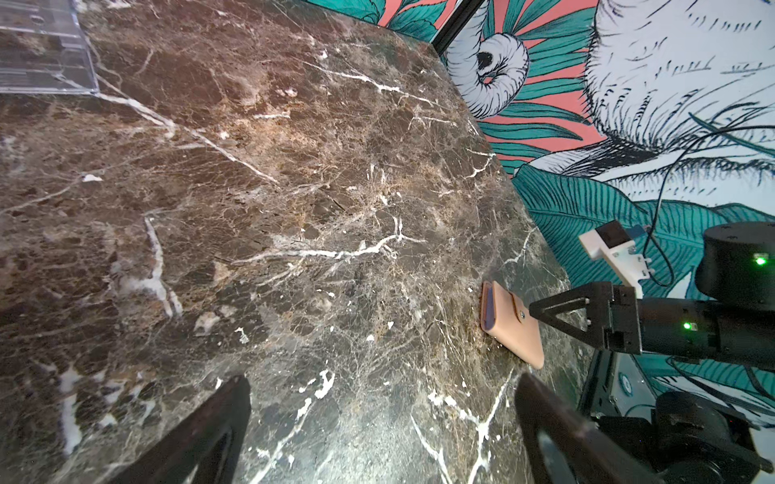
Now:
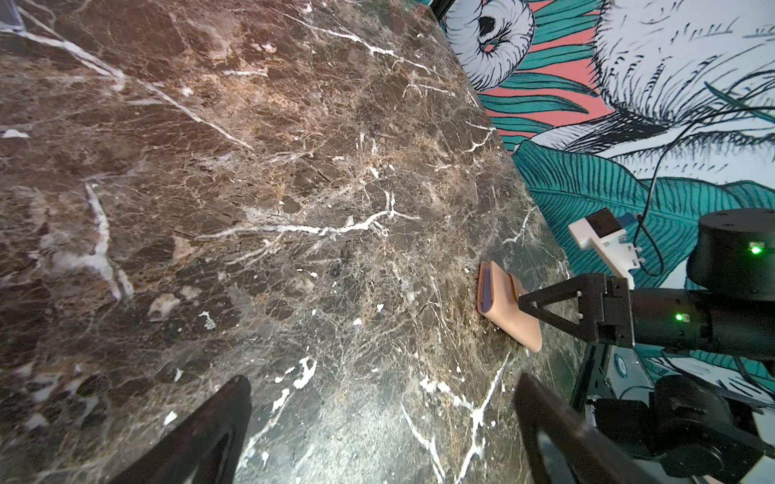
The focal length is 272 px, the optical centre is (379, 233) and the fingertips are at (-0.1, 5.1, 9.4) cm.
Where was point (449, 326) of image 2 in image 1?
[455, 343]
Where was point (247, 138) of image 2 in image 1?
[274, 174]
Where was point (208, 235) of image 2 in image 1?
[242, 260]
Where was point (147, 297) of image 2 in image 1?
[193, 315]
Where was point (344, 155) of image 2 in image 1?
[357, 185]
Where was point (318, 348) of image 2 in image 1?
[336, 362]
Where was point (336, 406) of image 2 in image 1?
[352, 415]
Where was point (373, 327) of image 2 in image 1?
[384, 343]
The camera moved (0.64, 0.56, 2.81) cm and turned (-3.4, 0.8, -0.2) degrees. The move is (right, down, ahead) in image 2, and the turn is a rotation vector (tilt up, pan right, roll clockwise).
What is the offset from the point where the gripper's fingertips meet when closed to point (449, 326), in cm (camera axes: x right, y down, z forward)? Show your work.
Same point in image 1: (455, 343)
Lens distortion: small
Without the rotation = (455, 343) rotated by (3.4, -0.8, 0.2) degrees = (449, 325)
Shift in y = 325 - 326 = -1 px, too small to triangulate
Depth ≈ 30.2 cm
Right of the camera ≈ 7.8 cm
Down from the camera ≈ 9.7 cm
Offset = (right, down, depth) - fingertips = (7.8, 9.7, 30.2) - (-0.1, 5.1, 9.4) = (7.9, 4.6, 20.8) cm
Is that point where the fingertips would close? no
